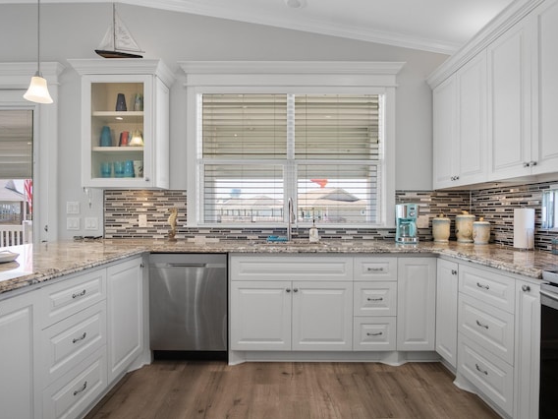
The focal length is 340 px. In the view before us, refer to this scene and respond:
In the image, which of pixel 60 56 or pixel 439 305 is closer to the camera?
pixel 439 305

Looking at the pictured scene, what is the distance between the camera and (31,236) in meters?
3.13

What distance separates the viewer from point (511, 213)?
8.53 feet

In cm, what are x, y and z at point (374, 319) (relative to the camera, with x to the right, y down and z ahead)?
(72, 82, 252)

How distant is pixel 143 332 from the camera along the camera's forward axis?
248 centimetres

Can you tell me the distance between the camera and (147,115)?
2794 millimetres

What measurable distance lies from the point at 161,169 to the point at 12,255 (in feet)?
4.68

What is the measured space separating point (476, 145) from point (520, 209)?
534 millimetres

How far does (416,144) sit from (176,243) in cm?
231

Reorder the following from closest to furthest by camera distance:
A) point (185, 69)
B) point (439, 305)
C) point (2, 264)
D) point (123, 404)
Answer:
point (2, 264)
point (123, 404)
point (439, 305)
point (185, 69)

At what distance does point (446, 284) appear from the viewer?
7.73 feet

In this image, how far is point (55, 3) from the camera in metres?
3.11

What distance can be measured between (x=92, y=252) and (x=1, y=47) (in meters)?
2.41

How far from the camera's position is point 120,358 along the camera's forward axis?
2.14 m

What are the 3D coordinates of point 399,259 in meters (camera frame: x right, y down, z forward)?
(0.90, 0.37, 2.52)

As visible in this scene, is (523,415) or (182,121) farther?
(182,121)

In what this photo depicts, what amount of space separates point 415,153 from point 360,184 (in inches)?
22.6

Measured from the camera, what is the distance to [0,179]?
3.13 meters

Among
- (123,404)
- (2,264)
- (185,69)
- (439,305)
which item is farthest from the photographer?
(185,69)

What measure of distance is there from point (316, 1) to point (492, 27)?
1.34 metres

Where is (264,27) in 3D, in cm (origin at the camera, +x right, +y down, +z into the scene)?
(-13, -167, 310)

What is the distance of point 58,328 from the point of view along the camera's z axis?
155cm

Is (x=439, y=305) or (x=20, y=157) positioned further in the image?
(x=20, y=157)
